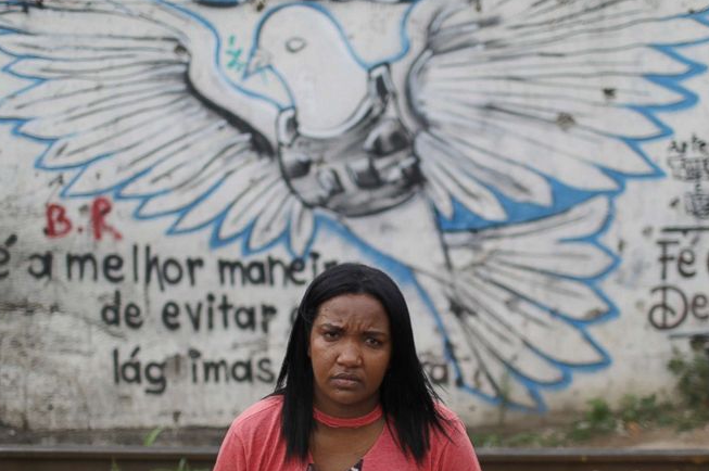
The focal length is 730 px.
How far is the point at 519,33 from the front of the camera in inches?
207

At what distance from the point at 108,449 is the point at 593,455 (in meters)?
2.62

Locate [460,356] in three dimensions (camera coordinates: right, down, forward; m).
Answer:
(0.77, 0.88, 5.22)

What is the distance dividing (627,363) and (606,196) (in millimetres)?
1227

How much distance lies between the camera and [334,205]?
5.24 m

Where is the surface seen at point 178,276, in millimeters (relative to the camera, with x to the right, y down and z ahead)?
(-1253, 295, 5239)

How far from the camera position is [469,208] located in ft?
17.3

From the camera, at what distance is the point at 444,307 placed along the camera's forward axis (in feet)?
17.2

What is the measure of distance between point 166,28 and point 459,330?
2.97 metres

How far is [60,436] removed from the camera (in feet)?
16.9

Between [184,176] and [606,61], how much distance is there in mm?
3143

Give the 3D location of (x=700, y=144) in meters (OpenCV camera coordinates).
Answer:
(2.53, -0.66, 5.27)

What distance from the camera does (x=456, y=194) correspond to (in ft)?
17.3

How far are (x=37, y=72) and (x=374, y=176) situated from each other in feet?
8.02

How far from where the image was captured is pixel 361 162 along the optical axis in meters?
5.23

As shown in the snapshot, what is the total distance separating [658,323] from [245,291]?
3.02 metres

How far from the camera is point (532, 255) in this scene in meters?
5.26

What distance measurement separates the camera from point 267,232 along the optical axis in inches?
207
